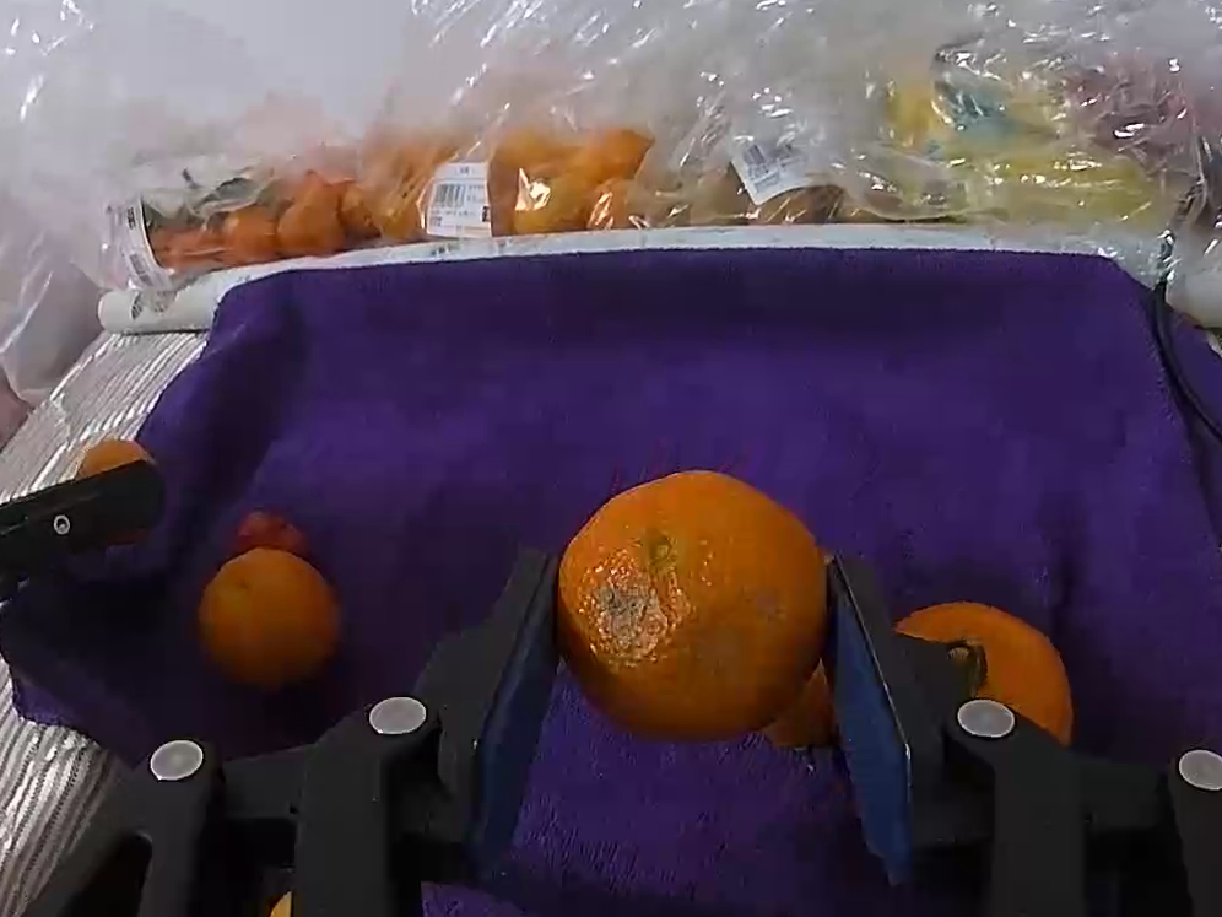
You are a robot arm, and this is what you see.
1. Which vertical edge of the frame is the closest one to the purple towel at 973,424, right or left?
right
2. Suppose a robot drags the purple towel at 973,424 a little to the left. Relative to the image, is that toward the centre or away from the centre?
toward the centre
